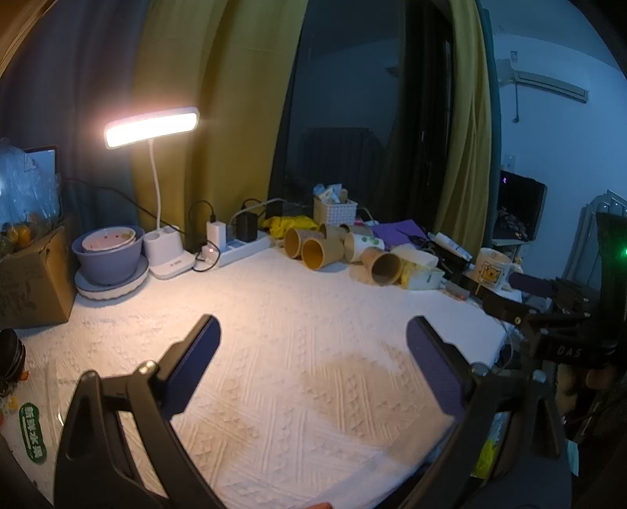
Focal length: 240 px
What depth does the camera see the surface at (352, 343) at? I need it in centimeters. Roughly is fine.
32 centimeters.
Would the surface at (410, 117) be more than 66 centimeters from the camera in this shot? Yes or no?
Yes.
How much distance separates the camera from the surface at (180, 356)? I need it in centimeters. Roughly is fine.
8 centimeters.
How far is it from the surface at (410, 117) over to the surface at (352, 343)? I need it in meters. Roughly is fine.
1.19 meters.
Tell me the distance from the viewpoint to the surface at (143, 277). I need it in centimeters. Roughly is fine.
37 centimeters.
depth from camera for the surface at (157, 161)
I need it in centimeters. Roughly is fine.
38 centimeters.
